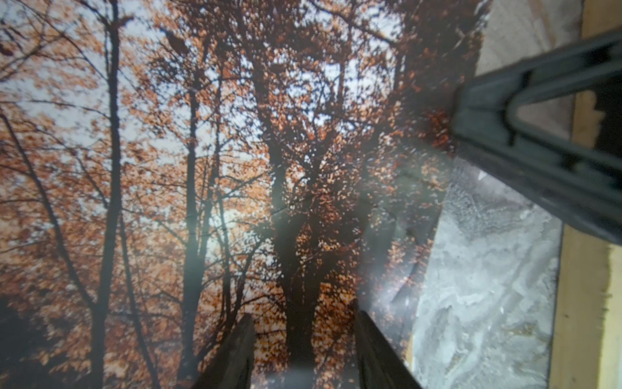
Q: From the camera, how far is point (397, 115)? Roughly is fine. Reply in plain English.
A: 105mm, roughly.
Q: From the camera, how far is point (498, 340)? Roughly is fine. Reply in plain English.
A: 127mm, roughly.
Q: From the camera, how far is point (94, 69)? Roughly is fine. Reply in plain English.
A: 83mm, roughly.
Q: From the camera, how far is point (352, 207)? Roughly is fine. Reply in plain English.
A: 103mm, roughly.
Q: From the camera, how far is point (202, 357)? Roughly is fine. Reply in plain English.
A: 93mm, roughly.
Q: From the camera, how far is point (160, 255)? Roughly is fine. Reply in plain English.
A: 89mm, roughly.
